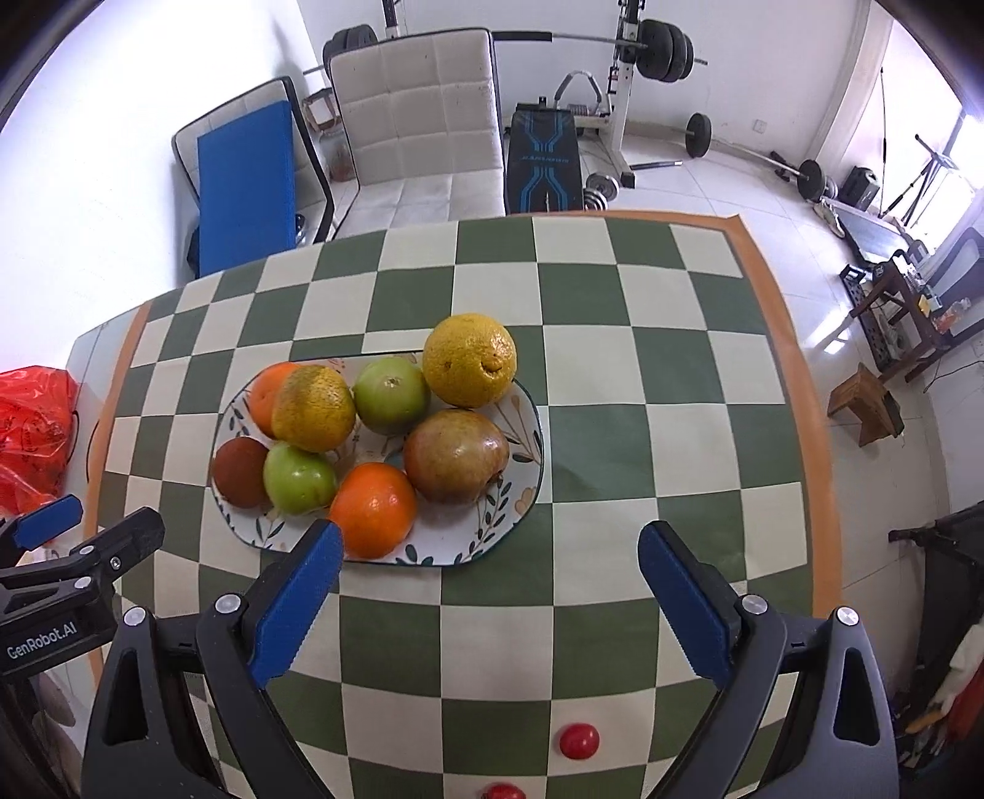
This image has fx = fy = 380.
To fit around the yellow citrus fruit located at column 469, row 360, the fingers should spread 0.058 m.
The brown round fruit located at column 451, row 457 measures 0.060 m across.
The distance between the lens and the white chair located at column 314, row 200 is 0.850 m.
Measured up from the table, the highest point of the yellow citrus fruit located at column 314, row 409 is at 0.089 m.
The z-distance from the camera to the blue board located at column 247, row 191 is 0.653 m.
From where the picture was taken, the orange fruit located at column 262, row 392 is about 0.247 m away.
